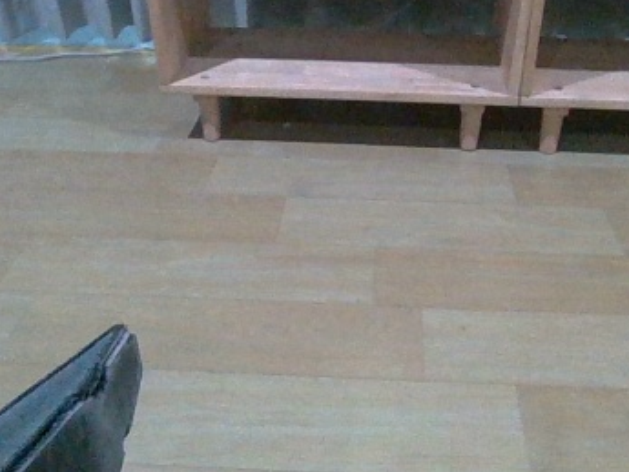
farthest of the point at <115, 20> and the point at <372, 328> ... The point at <115, 20>.
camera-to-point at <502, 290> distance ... 93.2 centimeters.
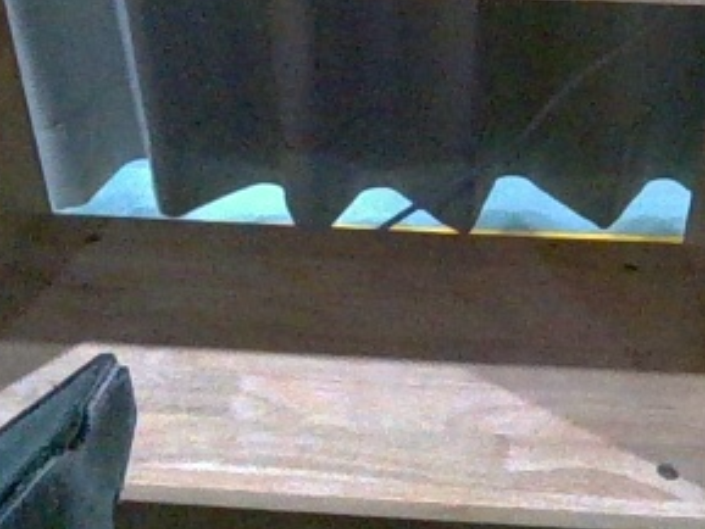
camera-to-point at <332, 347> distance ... 72.8 centimeters.
